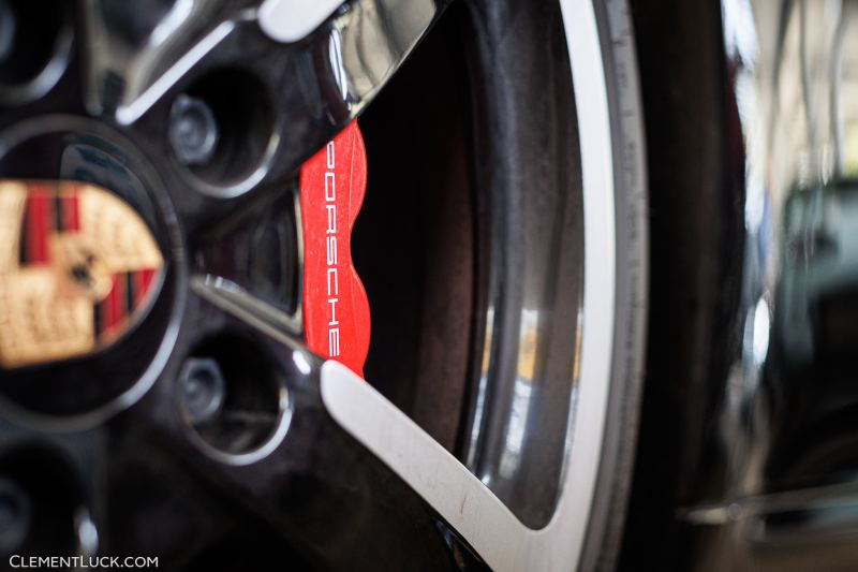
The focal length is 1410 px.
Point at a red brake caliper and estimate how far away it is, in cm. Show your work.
Location: (335, 251)
Endpoints: (335, 137), (339, 361)
Size in the image = √((339 − 335)² + (361 − 137)²) = 224 px
Real size ≈ 7.1 cm
Depth = focal length × real size / size in the image = 1410 × 7.1 / 224 = 44.7 cm
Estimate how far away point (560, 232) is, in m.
0.52
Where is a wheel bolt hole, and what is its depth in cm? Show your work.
Location: (223, 130)
Endpoints: (211, 193), (234, 69)
Size in the image = √((234 − 211)² + (193 − 69)²) = 126 px
Real size ≈ 3.6 cm
Depth = focal length × real size / size in the image = 1410 × 3.6 / 126 = 40.3 cm
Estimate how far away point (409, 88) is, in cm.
50.7
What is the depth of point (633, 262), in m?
0.51
